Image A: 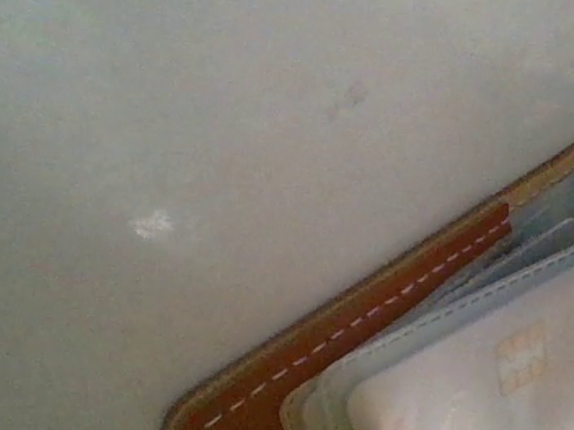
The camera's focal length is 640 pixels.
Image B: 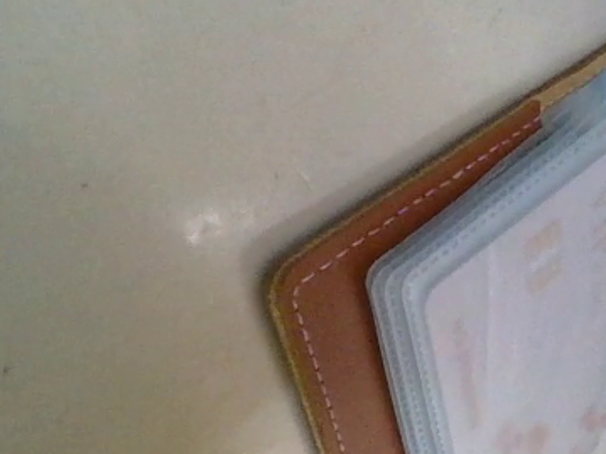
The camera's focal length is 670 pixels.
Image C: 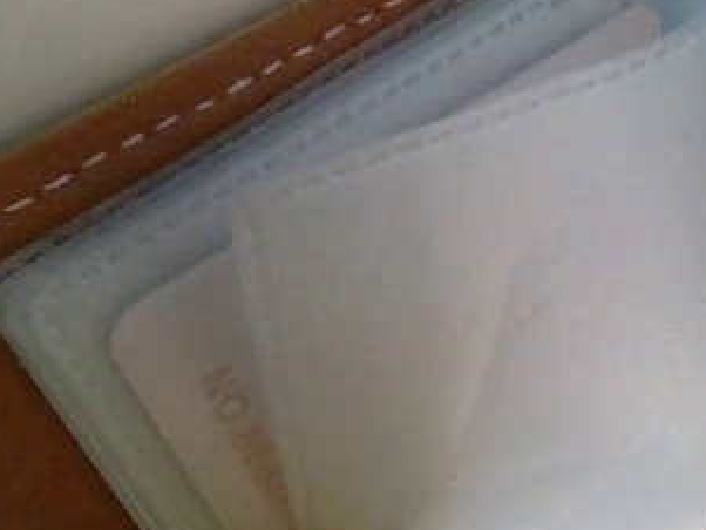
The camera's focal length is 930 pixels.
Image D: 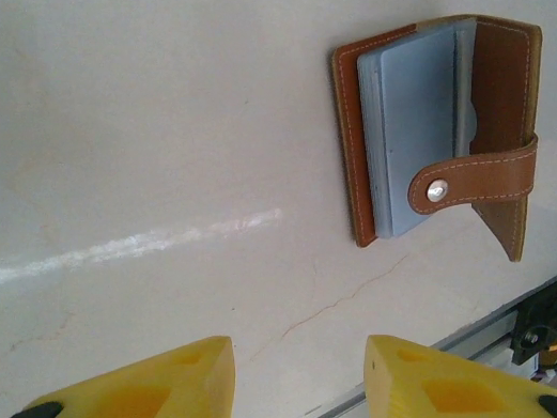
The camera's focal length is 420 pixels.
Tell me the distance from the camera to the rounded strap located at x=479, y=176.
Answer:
roughly 6.5 in
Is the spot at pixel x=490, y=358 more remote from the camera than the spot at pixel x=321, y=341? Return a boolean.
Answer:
true
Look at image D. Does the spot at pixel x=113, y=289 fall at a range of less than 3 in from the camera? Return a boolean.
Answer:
false
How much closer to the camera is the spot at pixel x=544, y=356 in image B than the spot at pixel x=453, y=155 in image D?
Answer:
4.1 in
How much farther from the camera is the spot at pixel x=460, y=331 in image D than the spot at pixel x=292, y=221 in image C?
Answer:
10.3 in
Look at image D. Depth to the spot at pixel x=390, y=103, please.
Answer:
roughly 7.6 in
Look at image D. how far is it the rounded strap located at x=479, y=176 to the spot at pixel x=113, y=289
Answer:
roughly 5.9 in
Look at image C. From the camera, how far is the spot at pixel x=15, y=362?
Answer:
roughly 2.8 in
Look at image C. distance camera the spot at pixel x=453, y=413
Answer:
roughly 3.5 in
